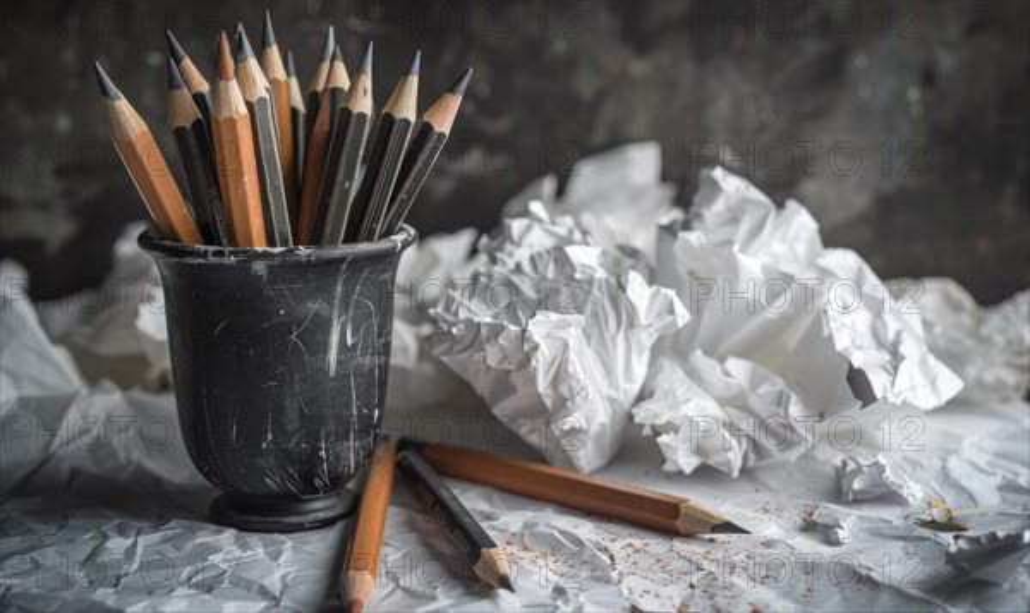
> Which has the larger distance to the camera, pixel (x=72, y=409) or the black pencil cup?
pixel (x=72, y=409)
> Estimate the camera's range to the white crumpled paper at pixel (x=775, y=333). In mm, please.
584 millimetres
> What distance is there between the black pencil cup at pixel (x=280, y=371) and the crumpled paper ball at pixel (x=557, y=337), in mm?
96 millimetres
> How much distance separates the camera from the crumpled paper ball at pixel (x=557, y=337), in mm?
543 millimetres
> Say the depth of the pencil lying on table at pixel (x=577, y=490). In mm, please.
534 millimetres
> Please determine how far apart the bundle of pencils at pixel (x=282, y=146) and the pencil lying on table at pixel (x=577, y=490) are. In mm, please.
148 millimetres
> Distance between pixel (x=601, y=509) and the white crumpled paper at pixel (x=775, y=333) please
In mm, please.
104 millimetres
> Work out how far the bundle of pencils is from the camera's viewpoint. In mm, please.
525 millimetres
